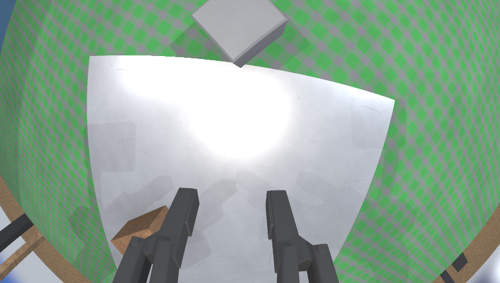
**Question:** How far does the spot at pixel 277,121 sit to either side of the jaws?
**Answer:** 3.2 cm right

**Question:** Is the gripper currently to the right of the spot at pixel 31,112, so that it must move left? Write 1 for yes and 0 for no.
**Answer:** 1

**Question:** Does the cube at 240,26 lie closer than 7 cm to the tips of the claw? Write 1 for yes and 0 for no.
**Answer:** 0

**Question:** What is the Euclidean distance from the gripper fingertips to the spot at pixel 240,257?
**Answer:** 12.0 cm

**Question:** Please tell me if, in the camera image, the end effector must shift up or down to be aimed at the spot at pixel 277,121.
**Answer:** up

